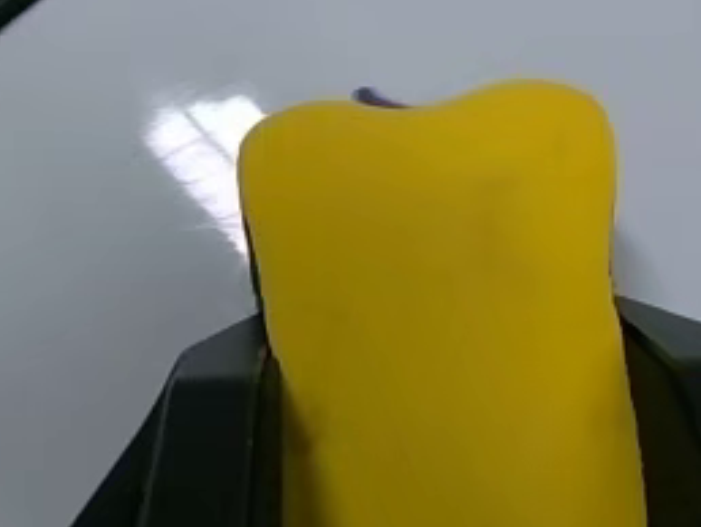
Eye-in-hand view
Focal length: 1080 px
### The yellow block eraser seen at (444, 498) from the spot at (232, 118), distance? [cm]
Approximately 5.9 centimeters

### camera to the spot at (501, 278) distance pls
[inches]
Approximately 3.6 inches

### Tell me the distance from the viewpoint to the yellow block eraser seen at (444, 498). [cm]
Approximately 8.4 centimeters

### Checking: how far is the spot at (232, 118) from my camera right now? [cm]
Approximately 12.7 centimeters

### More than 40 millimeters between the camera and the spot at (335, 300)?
Yep

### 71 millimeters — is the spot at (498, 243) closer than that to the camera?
Nope

